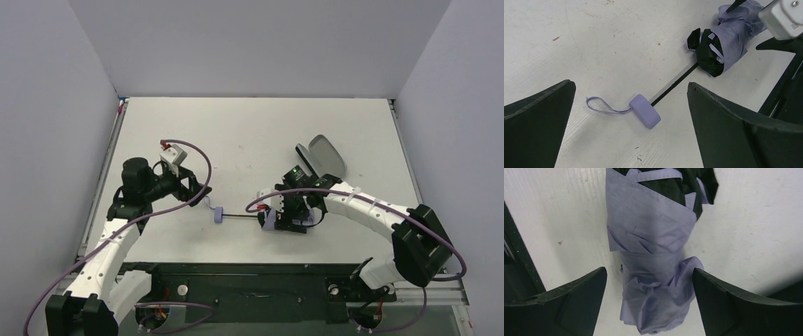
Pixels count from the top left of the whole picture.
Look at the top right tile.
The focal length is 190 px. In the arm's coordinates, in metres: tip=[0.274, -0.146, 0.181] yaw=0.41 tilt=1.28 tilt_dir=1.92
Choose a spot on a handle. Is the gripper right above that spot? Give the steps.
Handle: at (644, 111)
Spot straight below the gripper: (611, 113)
Error right in the picture ~ 0.053 m
Error up in the picture ~ 0.004 m
Picture right, in the arm's axes = (cos(yaw), sin(yaw)) = (cos(0.41), sin(0.41)) = (0.917, 0.399)
Picture up, in the arm's axes = (-sin(yaw), cos(yaw)) = (-0.399, 0.917)
Move = error right * picture right + error up * picture up = 0.053 * (0.917, 0.399) + 0.004 * (-0.399, 0.917) = (0.047, 0.025) m
New position = tip + move = (0.274, -0.146) + (0.047, 0.025) = (0.321, -0.121) m
Length of the move = sqrt(0.047**2 + 0.025**2) = 0.053 m
Lined up (within 0.02 m)? 0.053 >= 0.02, so no
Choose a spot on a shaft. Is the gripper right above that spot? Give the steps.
Shaft: at (674, 84)
Spot straight below the gripper: (611, 113)
Error right in the picture ~ 0.109 m
Error up in the picture ~ 0.055 m
Picture right, in the arm's axes = (cos(yaw), sin(yaw)) = (cos(0.41), sin(0.41)) = (0.917, 0.399)
Picture up, in the arm's axes = (-sin(yaw), cos(yaw)) = (-0.399, 0.917)
Move = error right * picture right + error up * picture up = 0.109 * (0.917, 0.399) + 0.055 * (-0.399, 0.917) = (0.078, 0.094) m
New position = tip + move = (0.274, -0.146) + (0.078, 0.094) = (0.352, -0.052) m
Length of the move = sqrt(0.078**2 + 0.094**2) = 0.122 m
Lined up (within 0.02 m)? 0.122 >= 0.02, so no
